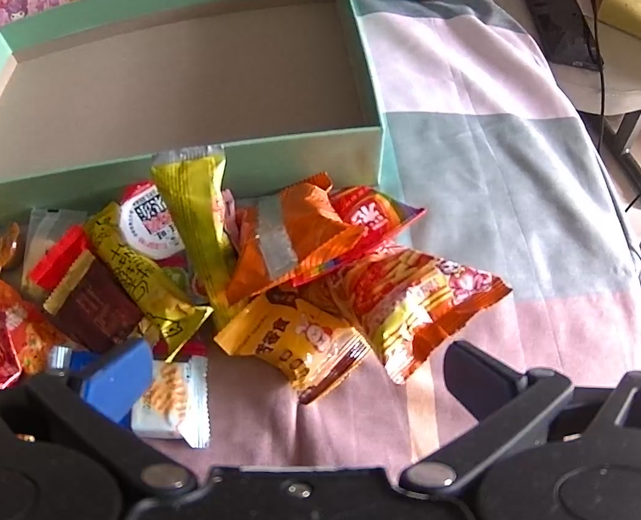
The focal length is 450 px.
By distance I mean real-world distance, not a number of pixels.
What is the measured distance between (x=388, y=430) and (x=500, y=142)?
0.23 meters

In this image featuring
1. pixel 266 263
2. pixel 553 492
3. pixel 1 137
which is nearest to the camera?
pixel 553 492

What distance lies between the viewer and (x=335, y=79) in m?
0.35

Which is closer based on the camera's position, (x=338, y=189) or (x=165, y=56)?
(x=338, y=189)

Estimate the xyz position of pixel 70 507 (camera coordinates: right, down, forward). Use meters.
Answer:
(-0.031, 0.032, 0.045)

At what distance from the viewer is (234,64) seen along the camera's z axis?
0.36m

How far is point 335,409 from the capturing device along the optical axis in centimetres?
24.0

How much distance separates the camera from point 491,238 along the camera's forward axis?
0.28 m

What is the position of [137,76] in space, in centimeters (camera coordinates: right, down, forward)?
(-16.7, -16.7, 36.5)

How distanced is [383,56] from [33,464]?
0.39 meters

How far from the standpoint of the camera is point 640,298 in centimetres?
26.6

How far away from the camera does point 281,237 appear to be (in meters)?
0.21

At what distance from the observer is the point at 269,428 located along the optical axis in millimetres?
235

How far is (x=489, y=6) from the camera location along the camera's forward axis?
39.4cm

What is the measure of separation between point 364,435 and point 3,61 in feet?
1.67

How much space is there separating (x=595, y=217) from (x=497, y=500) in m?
0.31

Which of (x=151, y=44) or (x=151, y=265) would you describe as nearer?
(x=151, y=265)

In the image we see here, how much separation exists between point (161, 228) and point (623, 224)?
13.23 inches

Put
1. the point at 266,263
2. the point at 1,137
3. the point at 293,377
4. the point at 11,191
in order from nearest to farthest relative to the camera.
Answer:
the point at 266,263 → the point at 293,377 → the point at 11,191 → the point at 1,137

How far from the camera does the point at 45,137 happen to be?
0.34m

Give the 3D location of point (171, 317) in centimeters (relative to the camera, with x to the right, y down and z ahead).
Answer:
(-7.7, 3.1, 22.6)

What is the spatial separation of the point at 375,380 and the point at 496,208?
14.4cm
